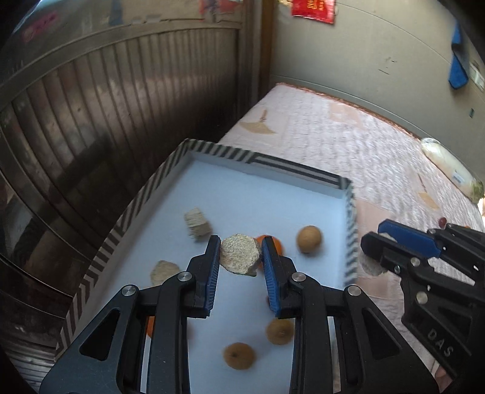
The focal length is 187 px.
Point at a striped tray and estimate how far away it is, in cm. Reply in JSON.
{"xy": [136, 200], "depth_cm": 17.5}
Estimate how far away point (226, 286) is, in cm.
15.7
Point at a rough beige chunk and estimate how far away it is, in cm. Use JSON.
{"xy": [240, 254], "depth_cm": 11.1}
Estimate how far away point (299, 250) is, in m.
0.18
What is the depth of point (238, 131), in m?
0.32
